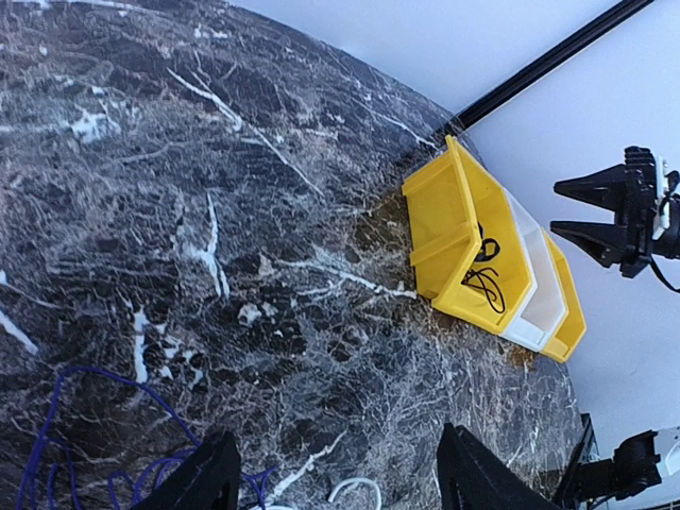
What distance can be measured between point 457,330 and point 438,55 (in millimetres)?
506

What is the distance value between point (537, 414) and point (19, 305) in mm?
549

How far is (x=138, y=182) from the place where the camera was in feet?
0.65

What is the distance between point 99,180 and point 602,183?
1.336ft

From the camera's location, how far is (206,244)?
21.3 centimetres

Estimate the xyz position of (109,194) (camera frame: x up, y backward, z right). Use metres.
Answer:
(0.035, -0.182, -0.127)

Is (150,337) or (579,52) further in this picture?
(579,52)

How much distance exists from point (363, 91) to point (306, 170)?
0.22m

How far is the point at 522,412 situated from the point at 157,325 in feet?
1.38

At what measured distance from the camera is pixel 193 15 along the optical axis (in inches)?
11.77

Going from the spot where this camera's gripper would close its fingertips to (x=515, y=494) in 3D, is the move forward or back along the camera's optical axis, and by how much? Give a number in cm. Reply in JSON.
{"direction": "back", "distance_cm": 3.7}

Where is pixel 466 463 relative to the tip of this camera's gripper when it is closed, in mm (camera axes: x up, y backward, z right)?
(7, 23, 28)

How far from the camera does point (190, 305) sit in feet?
0.62

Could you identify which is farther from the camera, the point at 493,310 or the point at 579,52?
the point at 579,52

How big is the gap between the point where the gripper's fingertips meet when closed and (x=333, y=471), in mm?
132

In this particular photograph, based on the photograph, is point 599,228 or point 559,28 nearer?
point 599,228

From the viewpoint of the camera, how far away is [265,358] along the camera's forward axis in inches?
8.13

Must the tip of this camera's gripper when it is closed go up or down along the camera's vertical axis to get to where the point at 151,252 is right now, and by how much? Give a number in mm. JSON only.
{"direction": "up", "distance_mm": 56}

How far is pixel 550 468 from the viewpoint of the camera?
385 mm

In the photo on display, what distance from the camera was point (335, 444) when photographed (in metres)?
0.21

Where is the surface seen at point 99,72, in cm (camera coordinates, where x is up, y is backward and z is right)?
(13.3, -20.4, -16.8)

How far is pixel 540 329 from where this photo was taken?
0.39 meters

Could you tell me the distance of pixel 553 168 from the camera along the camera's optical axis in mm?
662

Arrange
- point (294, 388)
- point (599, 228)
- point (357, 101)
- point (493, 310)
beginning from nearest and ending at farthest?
point (294, 388) < point (599, 228) < point (493, 310) < point (357, 101)

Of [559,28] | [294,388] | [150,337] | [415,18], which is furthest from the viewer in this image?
[559,28]

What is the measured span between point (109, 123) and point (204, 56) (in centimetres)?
13.0

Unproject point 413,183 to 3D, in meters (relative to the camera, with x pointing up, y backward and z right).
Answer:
(0.079, -0.381, 0.089)
